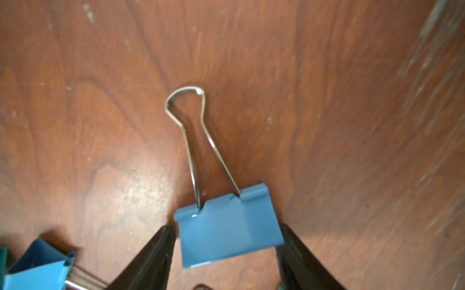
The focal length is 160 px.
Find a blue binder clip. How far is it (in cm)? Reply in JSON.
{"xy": [231, 227], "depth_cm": 7.9}
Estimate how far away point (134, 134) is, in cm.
8.0
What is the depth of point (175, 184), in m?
0.087
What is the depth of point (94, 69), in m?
0.072
